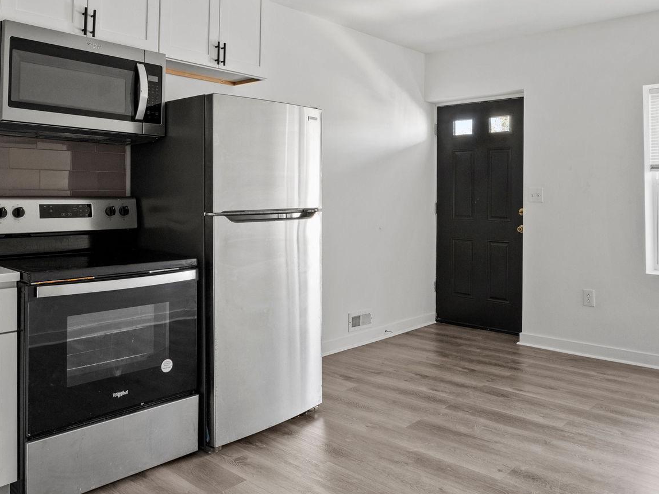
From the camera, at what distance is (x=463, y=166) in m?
5.28

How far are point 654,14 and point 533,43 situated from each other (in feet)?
2.88

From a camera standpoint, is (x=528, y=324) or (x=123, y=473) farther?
(x=528, y=324)

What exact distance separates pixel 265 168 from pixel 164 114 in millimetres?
598

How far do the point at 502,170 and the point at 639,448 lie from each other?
2.72 metres

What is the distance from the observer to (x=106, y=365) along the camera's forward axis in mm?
2432

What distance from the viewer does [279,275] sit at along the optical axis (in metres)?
3.02

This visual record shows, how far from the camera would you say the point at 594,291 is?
4403 mm

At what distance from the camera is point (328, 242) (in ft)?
14.4

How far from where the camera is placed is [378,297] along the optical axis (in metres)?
4.89

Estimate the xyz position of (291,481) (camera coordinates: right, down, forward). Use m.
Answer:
(-0.16, 0.98, 2.51)

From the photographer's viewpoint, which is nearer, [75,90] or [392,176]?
[75,90]

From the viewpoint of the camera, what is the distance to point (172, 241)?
116 inches

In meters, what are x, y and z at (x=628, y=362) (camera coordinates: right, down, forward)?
(2.14, 0.82, 4.24)

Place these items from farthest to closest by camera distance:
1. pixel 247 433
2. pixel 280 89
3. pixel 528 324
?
1. pixel 528 324
2. pixel 280 89
3. pixel 247 433

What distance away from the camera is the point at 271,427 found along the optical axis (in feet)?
10.2

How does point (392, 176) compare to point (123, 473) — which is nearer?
point (123, 473)

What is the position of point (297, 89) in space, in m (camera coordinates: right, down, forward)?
(-0.23, -1.13, 4.16)

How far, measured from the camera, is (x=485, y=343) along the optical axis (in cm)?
478

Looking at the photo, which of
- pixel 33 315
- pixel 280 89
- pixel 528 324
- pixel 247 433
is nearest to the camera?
pixel 33 315

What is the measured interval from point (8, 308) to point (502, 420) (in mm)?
2419

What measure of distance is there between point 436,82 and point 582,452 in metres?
3.50

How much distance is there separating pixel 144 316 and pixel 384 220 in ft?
8.91
